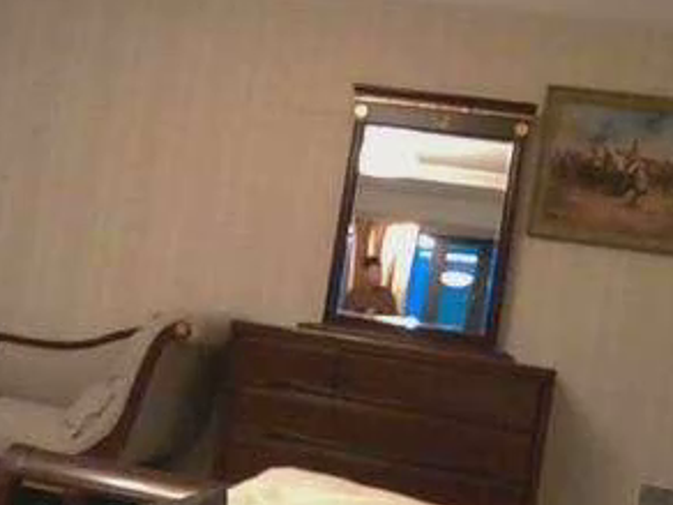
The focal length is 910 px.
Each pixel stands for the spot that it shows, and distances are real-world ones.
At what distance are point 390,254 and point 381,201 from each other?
0.688 ft

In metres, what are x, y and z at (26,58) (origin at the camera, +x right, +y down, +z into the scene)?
(-1.296, -0.809, 3.915)

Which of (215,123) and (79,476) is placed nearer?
(79,476)

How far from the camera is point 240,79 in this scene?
3.732 m

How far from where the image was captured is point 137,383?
297.0 centimetres

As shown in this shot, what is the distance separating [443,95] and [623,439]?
1.467 m

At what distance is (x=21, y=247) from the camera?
150.91 inches

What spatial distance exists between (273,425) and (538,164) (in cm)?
140.1

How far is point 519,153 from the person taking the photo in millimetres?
3476

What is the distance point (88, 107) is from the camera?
3842 millimetres

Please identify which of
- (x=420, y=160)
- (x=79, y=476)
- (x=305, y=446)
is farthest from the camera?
(x=420, y=160)

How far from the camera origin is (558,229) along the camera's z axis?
11.237 ft

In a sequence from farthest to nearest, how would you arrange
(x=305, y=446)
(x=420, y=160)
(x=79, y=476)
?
(x=420, y=160)
(x=305, y=446)
(x=79, y=476)

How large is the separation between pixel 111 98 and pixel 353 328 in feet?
4.581

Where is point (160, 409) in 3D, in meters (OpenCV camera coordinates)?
(-0.592, 0.529, 3.071)

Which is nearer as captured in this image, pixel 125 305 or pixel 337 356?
pixel 337 356

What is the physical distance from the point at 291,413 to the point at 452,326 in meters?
0.739

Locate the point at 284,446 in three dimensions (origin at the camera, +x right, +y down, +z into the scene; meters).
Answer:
(-0.176, 0.664, 3.098)

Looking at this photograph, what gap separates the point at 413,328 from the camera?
3.469 meters

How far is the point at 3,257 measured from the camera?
3844 mm

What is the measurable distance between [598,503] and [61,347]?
2205mm

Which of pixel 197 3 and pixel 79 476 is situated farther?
pixel 197 3

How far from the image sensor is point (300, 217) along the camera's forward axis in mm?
3625
